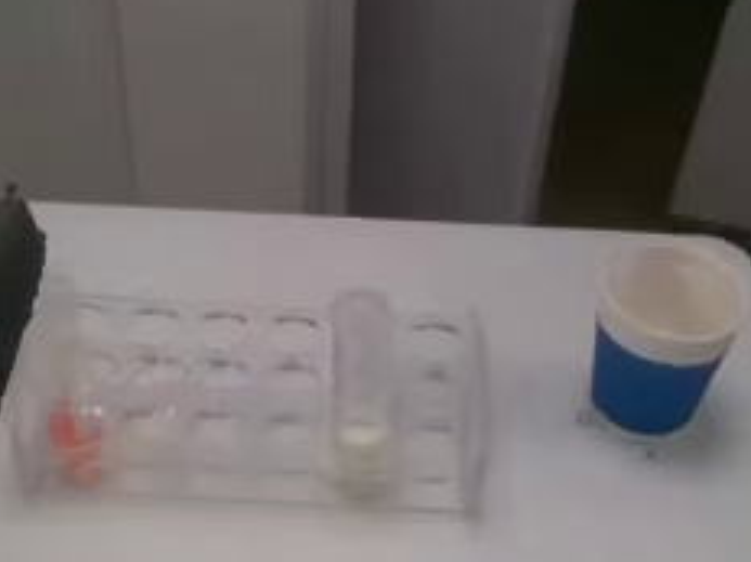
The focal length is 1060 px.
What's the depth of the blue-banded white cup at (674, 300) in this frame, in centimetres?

55 cm

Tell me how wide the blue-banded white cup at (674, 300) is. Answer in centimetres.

7 cm

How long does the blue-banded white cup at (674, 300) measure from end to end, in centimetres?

10 cm

